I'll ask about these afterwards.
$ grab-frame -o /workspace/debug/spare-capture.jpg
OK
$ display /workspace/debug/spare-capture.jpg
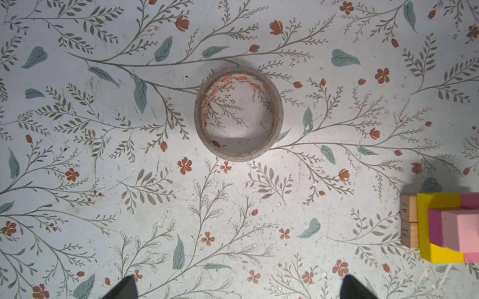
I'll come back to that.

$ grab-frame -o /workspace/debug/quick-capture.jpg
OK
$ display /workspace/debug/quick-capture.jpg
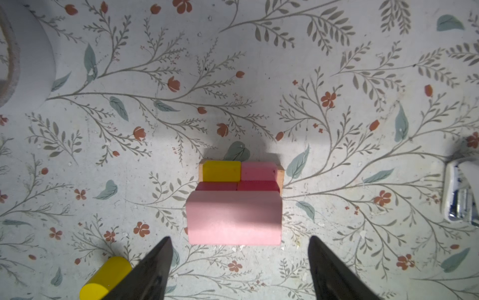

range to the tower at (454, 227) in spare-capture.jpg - 7.0 in
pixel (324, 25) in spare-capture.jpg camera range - 10.1 in
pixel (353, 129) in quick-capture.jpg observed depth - 6.0 in
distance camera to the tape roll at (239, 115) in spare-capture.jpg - 9.8 in
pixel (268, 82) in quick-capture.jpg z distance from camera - 5.7 in
